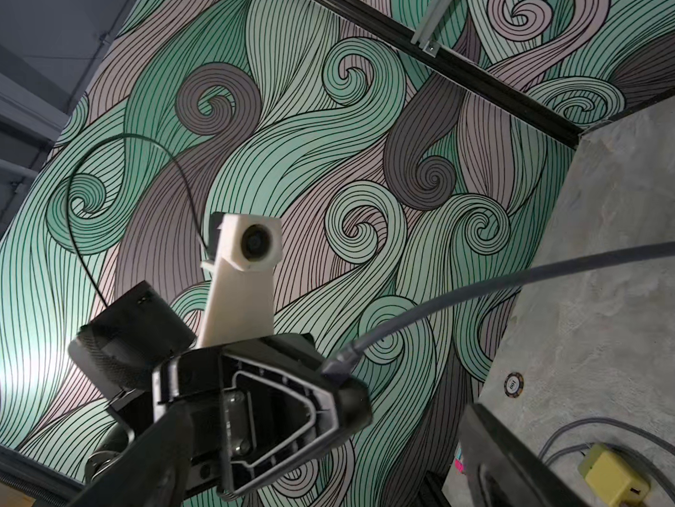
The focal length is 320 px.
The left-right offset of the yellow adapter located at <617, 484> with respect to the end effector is 29.7cm right.
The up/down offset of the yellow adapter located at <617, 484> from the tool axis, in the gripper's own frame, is 26.6cm down.
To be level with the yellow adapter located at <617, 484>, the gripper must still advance 12.7cm.
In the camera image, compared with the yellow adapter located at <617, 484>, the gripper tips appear higher.
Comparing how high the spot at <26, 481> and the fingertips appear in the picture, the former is lower.
